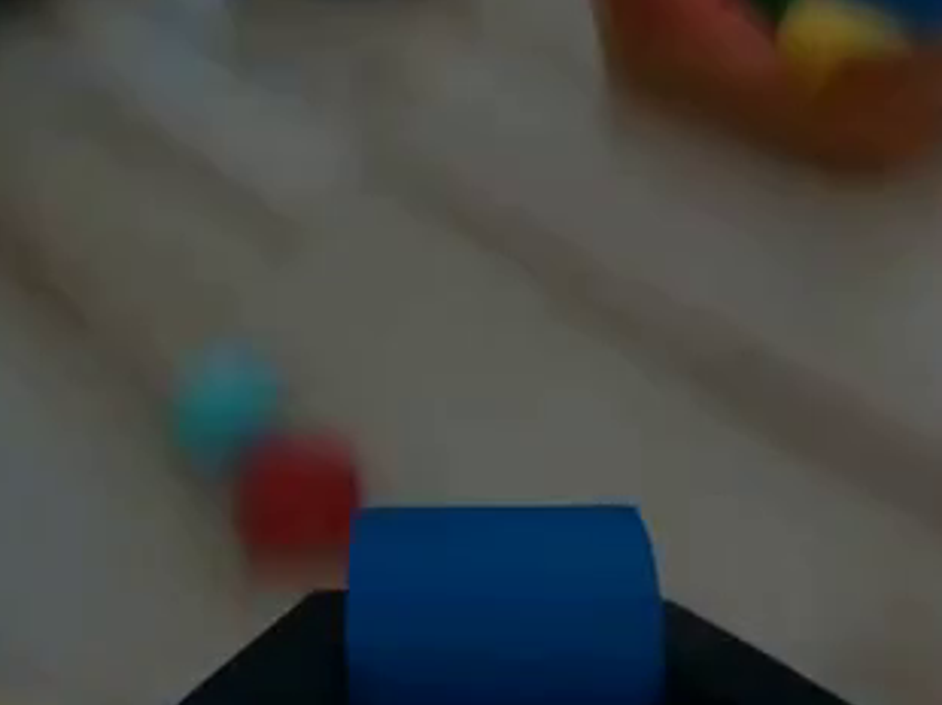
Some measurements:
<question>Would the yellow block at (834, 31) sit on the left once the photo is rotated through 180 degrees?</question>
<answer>yes</answer>
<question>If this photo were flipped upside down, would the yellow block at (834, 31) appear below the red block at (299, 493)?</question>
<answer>yes</answer>
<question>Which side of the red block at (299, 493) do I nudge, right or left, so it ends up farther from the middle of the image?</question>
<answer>right</answer>
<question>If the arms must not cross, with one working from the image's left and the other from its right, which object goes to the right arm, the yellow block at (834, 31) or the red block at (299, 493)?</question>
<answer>the yellow block</answer>
